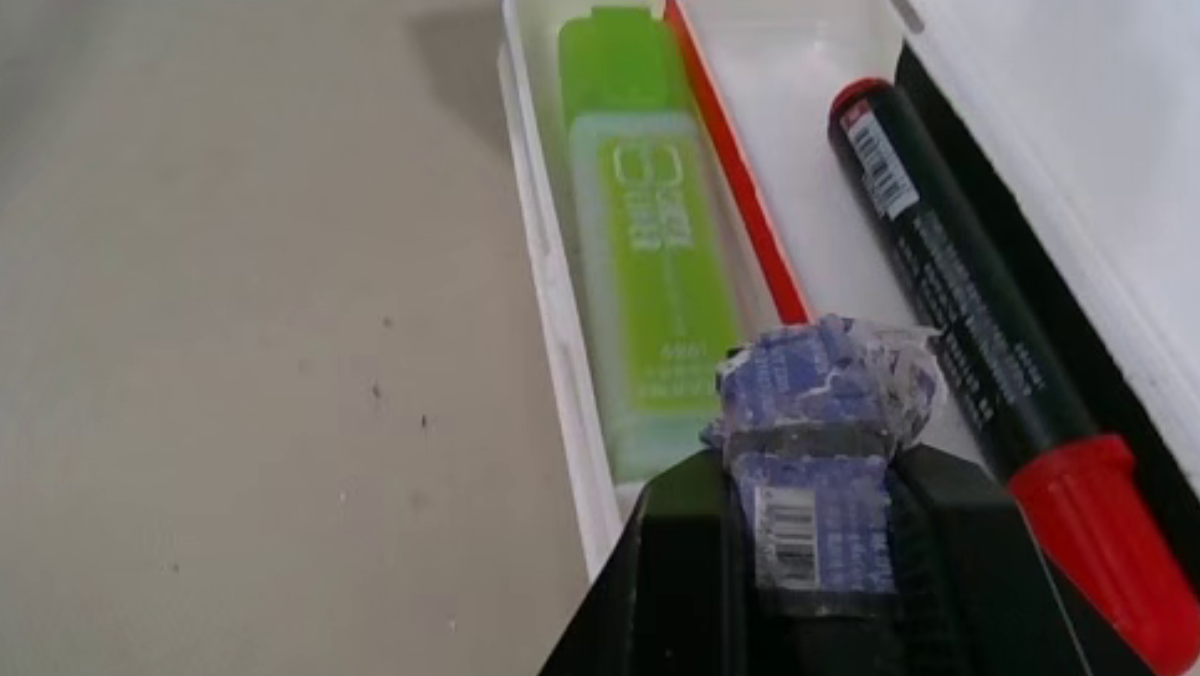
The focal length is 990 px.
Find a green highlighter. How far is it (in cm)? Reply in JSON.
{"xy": [662, 309], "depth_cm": 15.6}
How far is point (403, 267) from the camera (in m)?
0.19
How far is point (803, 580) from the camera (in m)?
0.08
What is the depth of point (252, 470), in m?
0.15
